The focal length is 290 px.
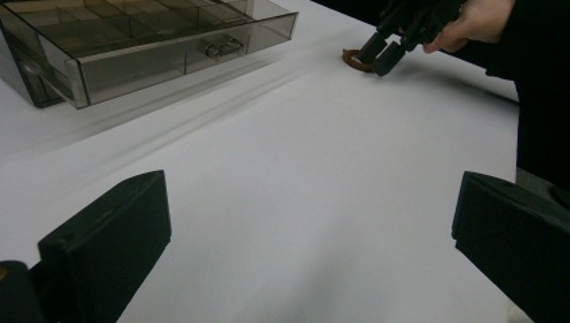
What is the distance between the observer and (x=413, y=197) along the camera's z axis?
224 mm

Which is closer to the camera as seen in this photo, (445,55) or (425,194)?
(425,194)

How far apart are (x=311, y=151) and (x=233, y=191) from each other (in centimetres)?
7.9

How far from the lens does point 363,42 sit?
0.47m

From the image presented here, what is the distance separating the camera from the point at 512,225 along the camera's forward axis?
0.07 meters

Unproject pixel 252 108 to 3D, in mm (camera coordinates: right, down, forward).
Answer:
(-29, -49, 271)

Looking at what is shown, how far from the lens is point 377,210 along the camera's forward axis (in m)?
0.21

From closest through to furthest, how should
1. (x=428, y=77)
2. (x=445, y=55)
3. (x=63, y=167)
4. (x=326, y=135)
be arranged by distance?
(x=63, y=167) → (x=326, y=135) → (x=428, y=77) → (x=445, y=55)

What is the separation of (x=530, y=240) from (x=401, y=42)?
33.0 cm

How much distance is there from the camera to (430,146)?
0.28m

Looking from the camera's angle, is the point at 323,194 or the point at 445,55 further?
the point at 445,55

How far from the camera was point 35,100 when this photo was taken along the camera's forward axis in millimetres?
212

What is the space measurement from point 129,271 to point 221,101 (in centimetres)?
21.8

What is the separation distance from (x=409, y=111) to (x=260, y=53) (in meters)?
0.19

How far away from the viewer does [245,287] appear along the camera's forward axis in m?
0.15

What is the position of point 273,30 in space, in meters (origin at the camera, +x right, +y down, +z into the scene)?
(-0.010, -0.131, 0.292)

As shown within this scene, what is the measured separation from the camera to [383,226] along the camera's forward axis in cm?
19.6
